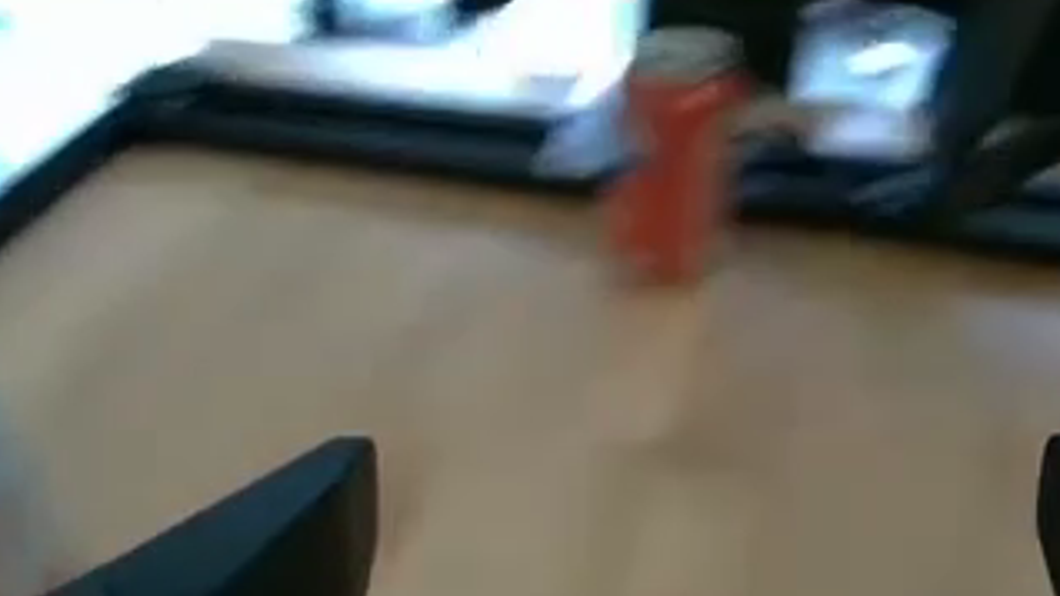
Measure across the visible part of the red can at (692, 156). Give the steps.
Actual span: about 5.3 cm
Edges: (630, 149), (733, 162)
Span in pixels = sqrt((733 - 630)^2 + (162 - 149)^2) = 104 px
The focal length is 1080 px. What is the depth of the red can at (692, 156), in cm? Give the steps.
Depth = focal length * actual span / span in pixels = 1080 * 5.3 / 104 = 55.0 cm
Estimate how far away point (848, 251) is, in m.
0.60
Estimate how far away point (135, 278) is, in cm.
57.4
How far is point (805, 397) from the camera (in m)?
0.51
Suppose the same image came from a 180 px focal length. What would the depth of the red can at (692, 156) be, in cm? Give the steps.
Depth = focal length * actual span / span in pixels = 180 * 5.3 / 104 = 9.2 cm
